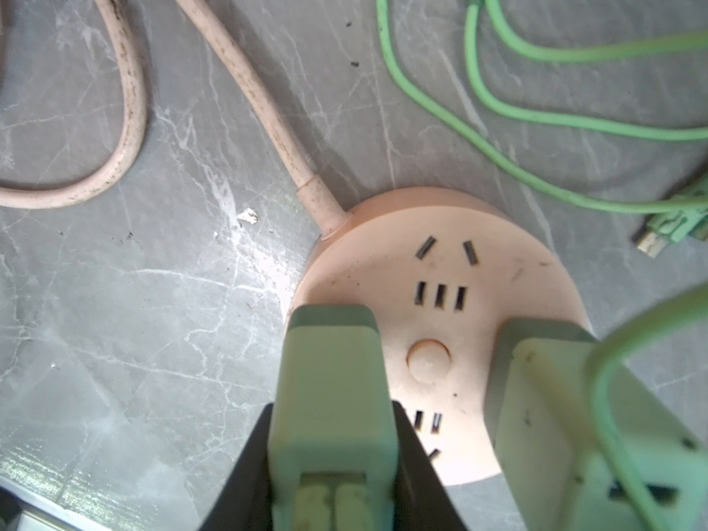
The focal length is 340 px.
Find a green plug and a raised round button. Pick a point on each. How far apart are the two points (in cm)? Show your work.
Green plug: pixel (328, 351), depth ≈ 8.7 cm
Raised round button: pixel (429, 359), depth ≈ 10.9 cm
Gap in the image plane ≈ 3.3 cm
Depth gap = 10.9 − 8.7 = 2.2 cm
Straight-line distance = √(gap in the image plane² + depth gap²) = √(3.3² + 2.2²) = 4.0 cm
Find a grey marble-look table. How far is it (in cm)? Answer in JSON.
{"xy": [69, 299], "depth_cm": 15.7}
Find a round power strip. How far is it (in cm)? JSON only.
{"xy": [518, 272], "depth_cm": 10.3}
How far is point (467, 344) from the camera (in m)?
0.109
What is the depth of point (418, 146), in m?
0.126
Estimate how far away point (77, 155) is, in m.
0.139
